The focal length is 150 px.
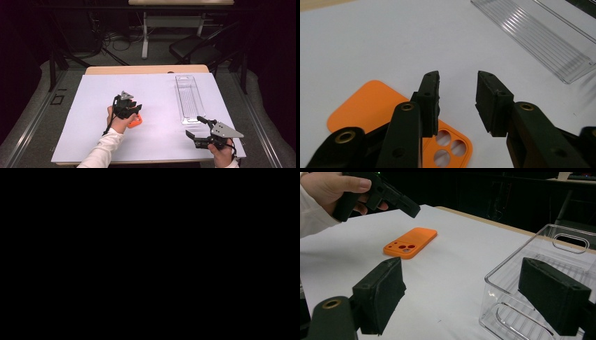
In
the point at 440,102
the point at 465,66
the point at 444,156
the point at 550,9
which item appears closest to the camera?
the point at 444,156

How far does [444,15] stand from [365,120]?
0.23m

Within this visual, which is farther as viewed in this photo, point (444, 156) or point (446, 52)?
point (446, 52)

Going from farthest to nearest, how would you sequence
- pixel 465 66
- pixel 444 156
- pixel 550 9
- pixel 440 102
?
1. pixel 550 9
2. pixel 465 66
3. pixel 440 102
4. pixel 444 156

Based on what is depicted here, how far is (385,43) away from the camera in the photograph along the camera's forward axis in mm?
240

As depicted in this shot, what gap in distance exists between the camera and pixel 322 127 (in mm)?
166

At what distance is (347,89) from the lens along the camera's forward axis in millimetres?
192

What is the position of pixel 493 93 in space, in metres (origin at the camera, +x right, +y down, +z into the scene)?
(0.024, 0.005, 0.080)

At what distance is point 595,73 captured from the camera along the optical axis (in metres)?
0.26

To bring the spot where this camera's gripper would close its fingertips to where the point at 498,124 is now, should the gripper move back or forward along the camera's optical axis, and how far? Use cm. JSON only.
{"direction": "back", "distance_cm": 2.9}

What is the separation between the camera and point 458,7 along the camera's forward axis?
315 millimetres

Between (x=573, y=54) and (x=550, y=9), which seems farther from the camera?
(x=550, y=9)

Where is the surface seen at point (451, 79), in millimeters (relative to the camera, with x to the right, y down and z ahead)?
(5, -7, 221)

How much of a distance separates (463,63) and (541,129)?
18.6 centimetres

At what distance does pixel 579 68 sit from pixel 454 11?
0.829 ft

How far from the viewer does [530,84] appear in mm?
234

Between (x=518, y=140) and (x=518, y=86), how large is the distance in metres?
0.18

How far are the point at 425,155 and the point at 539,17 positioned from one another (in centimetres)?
36.3

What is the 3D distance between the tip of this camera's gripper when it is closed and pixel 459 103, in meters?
0.09

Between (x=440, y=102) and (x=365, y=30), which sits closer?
(x=440, y=102)

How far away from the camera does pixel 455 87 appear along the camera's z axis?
215mm

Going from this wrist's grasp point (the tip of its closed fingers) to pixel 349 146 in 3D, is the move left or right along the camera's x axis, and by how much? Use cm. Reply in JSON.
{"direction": "left", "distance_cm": 4.5}

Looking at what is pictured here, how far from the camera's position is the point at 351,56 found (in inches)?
8.59

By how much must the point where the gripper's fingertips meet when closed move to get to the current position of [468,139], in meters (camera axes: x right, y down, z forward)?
(0.012, 0.059, 0.056)

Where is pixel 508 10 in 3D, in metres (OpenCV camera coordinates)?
(0.134, -0.162, 0.331)

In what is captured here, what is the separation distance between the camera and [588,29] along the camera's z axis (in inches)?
12.94

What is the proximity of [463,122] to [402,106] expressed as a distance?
5.03 inches
